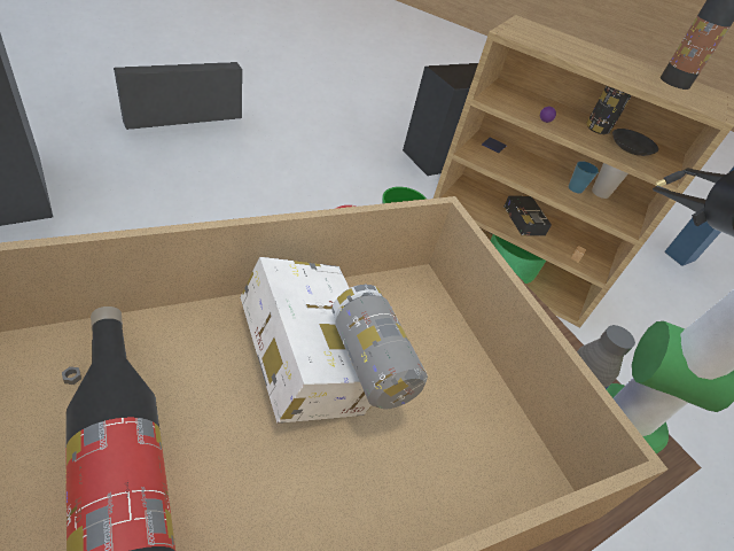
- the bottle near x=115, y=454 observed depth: 41 cm
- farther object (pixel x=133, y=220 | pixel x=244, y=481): pixel x=133, y=220
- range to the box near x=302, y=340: 50 cm
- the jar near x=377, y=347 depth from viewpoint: 47 cm
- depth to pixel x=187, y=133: 202 cm
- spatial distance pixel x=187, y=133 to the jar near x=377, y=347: 183 cm
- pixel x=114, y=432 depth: 42 cm
